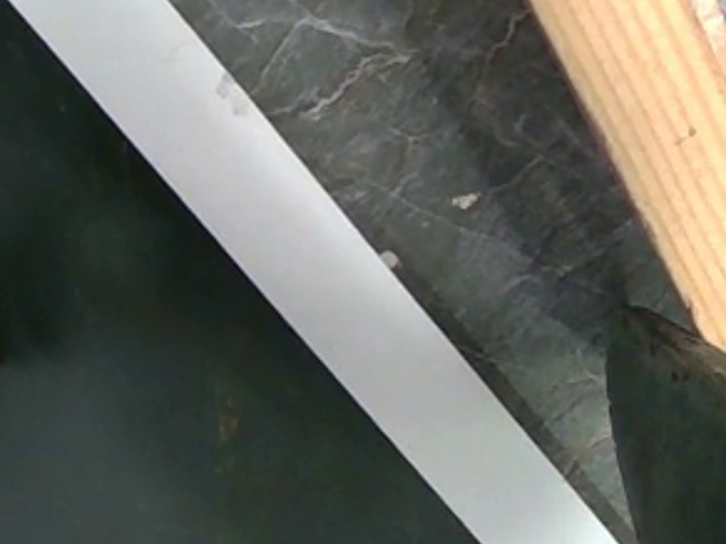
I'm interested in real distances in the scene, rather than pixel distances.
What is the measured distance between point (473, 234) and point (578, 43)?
3.7 centimetres

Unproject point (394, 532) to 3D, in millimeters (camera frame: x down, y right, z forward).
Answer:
(39, 4, 167)

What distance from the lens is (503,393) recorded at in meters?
0.158

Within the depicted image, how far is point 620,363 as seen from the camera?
0.147 meters

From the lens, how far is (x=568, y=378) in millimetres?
157

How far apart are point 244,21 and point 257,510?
75mm

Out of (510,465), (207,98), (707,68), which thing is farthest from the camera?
(510,465)

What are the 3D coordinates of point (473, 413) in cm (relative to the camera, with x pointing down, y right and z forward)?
(2.0, 1.6, 15.7)

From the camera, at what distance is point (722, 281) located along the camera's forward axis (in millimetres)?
128

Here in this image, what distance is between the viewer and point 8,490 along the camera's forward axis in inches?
6.52

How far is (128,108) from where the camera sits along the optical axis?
13.9cm

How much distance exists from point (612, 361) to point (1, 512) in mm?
96

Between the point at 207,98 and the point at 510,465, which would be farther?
the point at 510,465

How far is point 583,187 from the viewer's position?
0.145 m

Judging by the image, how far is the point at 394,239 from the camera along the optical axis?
5.85 inches

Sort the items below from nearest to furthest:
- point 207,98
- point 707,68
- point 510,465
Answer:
point 707,68, point 207,98, point 510,465

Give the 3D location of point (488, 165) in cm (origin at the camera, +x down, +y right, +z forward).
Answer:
(-1.4, 1.7, 14.4)

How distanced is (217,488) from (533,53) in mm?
80

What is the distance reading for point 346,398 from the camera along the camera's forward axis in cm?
15.7

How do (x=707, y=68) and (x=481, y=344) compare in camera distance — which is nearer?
(x=707, y=68)

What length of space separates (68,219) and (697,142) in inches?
3.23
